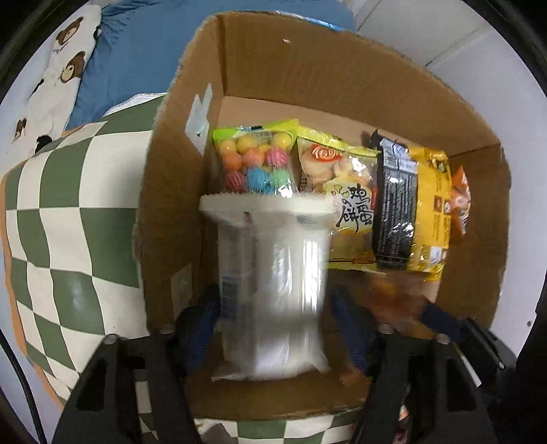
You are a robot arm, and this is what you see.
The z-distance from the camera to the open cardboard box @ x=342, y=89 is 5 inches.
The white foil packet @ x=274, y=290 and the open cardboard box @ x=342, y=89 are 6 inches apart.
Along the camera's viewing axis, the spot at x=388, y=237 is 7 inches out.
From the look of it, the spot at x=224, y=147 is 6 inches from the camera.
Along the camera's viewing axis, the candy-ball bag @ x=255, y=161 is 6 inches out.
The distance between the camera and the white foil packet @ x=274, y=290 comes out to 4 inches.
